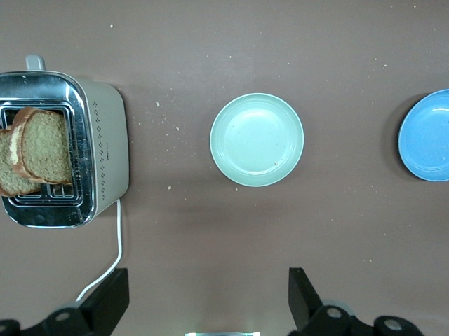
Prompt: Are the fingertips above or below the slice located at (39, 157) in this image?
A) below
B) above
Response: A)

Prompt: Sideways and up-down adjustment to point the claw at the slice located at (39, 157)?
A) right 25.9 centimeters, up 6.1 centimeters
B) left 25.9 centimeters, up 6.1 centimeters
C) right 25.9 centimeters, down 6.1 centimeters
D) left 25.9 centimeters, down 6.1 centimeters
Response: B)

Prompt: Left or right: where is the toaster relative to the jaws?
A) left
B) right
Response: A)

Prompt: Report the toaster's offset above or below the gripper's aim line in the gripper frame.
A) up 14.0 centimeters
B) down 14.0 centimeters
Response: A)

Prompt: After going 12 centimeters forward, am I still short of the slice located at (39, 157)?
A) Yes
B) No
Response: A)

